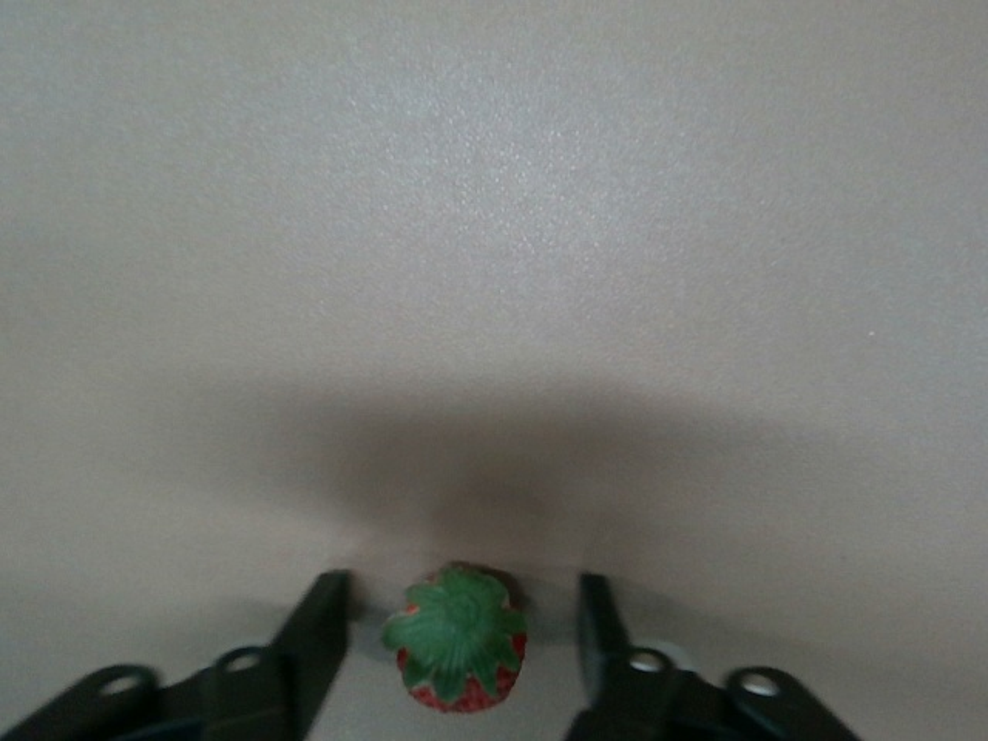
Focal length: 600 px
> Please report the distance between the lens and the strawberry at (x=457, y=636).
About 13.2 centimetres from the camera.
> The strawberry at (x=457, y=636): how wide?
About 2.9 centimetres.
